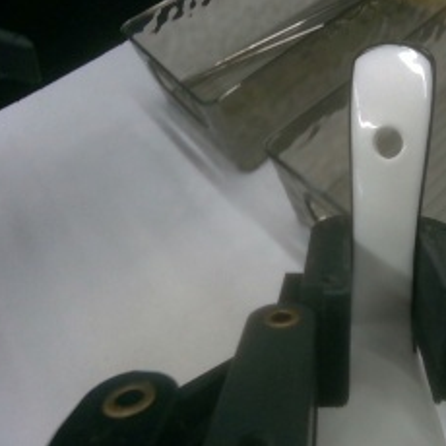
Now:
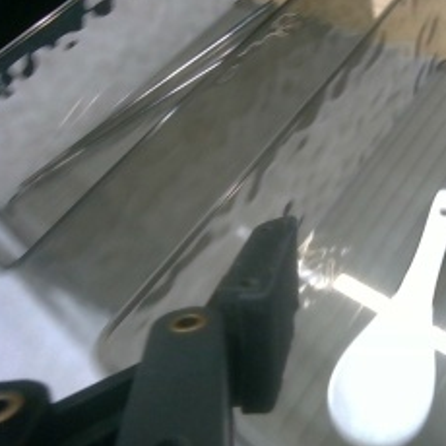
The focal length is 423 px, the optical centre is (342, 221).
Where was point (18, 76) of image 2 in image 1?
[199, 4]
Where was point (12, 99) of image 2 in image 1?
[191, 20]
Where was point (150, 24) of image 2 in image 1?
out of view
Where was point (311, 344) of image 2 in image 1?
hidden
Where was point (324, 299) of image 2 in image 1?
hidden
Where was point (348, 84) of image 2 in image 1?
[431, 34]
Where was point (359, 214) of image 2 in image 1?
hidden
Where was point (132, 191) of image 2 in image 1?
[279, 78]
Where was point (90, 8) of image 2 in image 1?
out of view
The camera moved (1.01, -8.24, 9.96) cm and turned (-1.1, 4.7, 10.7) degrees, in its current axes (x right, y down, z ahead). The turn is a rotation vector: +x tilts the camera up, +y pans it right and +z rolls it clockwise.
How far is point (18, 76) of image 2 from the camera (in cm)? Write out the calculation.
Match in image 1: (199, 4)
Lens distortion: small
With the camera's turn undone = (199, 4) rotated by (1.1, -4.7, -10.7) degrees = (117, 21)
Disparity in x = 117 - 18 = 99 px
Pixels from centre = 117 - 342 = -225 px
Depth = (focal length * move right - pixels from centre * move ahead) / disparity = (423 * 1.01 - (-225) * 9.96) / 99 = (427.23 - (-2241)) / 99 = 2668.23 / 99 = 27.0 cm
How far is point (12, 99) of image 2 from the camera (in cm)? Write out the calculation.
Match in image 1: (191, 20)
Lens distortion: small
With the camera's turn undone = (191, 20) rotated by (1.1, -4.7, -10.7) degrees = (112, 39)
Disparity in x = 112 - 12 = 100 px
Pixels from centre = 112 - 342 = -230 px
Depth = (focal length * move right - pixels from centre * move ahead) / disparity = (423 * 1.01 - (-230) * 9.96) / 100 = (427.23 - (-2290.8)) / 100 = 2718.03 / 100 = 27.2 cm
